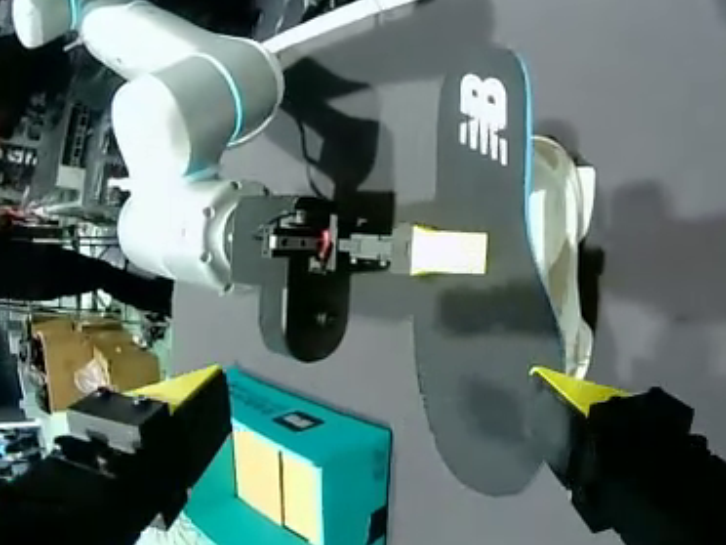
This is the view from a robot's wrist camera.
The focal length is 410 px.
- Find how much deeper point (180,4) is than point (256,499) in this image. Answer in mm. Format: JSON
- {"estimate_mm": 1239}
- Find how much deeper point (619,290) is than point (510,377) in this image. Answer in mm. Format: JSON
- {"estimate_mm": 161}
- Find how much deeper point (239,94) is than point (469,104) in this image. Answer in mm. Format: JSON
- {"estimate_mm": 127}
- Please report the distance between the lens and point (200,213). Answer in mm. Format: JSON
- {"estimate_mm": 304}
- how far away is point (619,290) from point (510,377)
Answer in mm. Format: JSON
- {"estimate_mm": 246}
